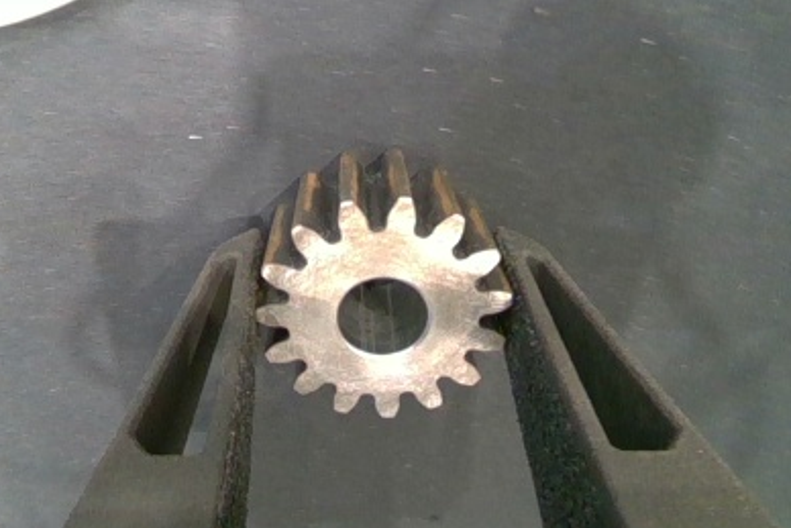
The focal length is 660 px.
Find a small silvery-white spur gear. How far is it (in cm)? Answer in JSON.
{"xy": [406, 264], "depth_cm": 10.4}
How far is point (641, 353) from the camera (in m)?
0.14
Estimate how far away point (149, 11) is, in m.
0.11
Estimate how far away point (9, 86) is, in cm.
11.9
